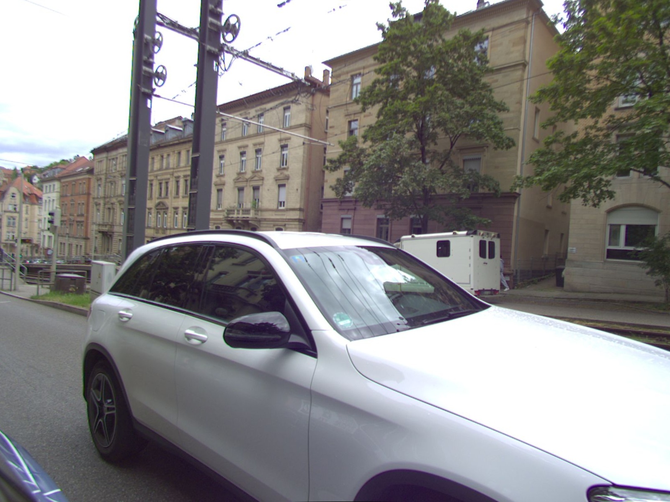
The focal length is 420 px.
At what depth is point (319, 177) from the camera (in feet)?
117

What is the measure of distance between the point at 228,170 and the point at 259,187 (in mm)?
5452

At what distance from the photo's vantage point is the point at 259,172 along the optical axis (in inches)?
1492

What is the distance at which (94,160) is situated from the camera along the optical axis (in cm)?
8029

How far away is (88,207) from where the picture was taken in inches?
2737

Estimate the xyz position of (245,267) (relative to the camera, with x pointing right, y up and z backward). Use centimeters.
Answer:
(-72, -13, -339)

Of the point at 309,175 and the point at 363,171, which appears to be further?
the point at 309,175

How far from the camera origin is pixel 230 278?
3.86m

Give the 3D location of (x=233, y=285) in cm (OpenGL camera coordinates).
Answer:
(-93, -30, -385)

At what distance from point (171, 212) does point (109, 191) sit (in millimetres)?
20553

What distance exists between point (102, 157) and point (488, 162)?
61.6 metres

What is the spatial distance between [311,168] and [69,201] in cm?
6095

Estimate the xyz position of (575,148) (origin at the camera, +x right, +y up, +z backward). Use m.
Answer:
(8.43, 3.48, -14.32)

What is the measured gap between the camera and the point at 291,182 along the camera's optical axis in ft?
114

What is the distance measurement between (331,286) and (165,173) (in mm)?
51576

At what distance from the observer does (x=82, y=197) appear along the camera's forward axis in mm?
70774

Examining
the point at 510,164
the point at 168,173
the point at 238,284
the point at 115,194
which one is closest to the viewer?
the point at 238,284

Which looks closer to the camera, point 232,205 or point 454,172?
point 454,172

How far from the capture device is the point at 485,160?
23.3 m

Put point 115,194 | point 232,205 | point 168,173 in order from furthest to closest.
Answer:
point 115,194 → point 168,173 → point 232,205

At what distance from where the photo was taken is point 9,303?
590 inches

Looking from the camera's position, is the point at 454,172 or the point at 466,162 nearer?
the point at 454,172

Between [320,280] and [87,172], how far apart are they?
276 feet
